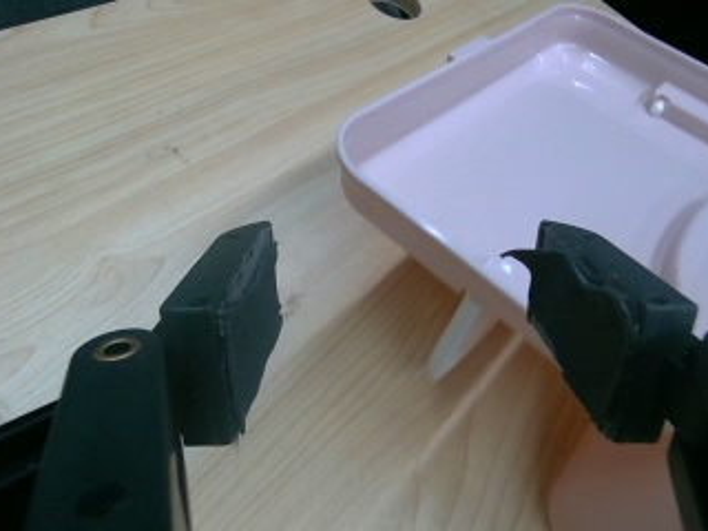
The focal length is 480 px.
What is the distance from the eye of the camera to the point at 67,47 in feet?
0.973

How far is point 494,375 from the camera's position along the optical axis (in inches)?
10.12

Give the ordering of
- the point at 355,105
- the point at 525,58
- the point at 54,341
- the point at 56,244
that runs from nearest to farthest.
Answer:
1. the point at 54,341
2. the point at 56,244
3. the point at 525,58
4. the point at 355,105

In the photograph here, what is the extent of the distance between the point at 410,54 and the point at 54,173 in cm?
26.3

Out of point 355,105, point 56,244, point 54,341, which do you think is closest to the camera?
point 54,341

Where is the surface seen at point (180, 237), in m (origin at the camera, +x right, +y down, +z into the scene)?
(-0.090, -0.014, 0.252)

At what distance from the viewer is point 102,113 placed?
0.915ft

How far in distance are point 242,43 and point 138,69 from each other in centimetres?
7.4

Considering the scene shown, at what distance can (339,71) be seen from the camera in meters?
0.345

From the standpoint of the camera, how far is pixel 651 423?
7.7 centimetres

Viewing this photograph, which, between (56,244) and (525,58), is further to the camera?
(525,58)

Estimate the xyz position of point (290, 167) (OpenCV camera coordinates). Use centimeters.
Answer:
(-3.8, -6.0, 29.2)

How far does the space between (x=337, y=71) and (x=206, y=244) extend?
170mm

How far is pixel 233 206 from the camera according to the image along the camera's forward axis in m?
0.270

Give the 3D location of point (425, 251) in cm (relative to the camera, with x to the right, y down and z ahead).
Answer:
(2.6, -0.5, 17.1)

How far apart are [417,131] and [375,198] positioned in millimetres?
66

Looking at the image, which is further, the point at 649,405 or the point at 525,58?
the point at 525,58

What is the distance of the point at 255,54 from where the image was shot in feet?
1.093

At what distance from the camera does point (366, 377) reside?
0.240 metres

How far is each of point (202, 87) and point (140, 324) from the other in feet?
0.529

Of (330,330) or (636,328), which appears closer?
(636,328)

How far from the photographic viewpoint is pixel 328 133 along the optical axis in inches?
12.35
